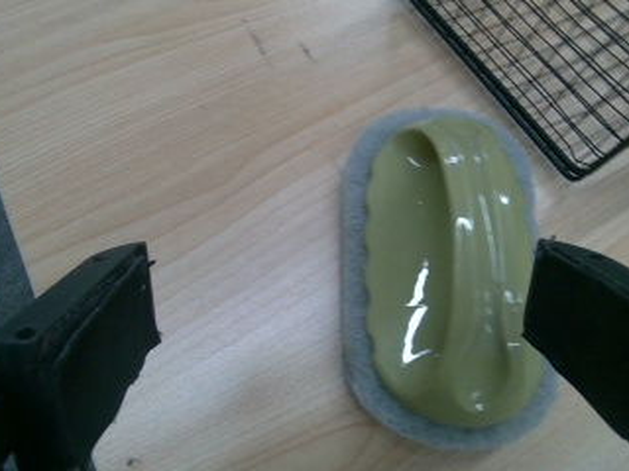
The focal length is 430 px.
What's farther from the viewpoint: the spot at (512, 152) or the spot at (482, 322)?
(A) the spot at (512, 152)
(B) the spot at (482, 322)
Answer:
(A) the spot at (512, 152)
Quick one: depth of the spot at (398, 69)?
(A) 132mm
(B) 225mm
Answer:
(B) 225mm
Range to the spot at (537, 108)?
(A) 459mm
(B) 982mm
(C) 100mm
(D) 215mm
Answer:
(D) 215mm
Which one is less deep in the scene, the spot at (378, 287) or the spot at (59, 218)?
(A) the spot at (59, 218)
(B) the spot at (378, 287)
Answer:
(B) the spot at (378, 287)
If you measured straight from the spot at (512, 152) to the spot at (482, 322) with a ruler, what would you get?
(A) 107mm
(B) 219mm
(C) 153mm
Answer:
(A) 107mm
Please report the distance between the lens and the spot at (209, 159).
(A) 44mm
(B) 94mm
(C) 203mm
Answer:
(C) 203mm
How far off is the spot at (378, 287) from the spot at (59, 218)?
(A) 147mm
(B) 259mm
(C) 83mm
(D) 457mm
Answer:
(A) 147mm
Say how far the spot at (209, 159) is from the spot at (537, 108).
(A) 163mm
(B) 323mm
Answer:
(A) 163mm
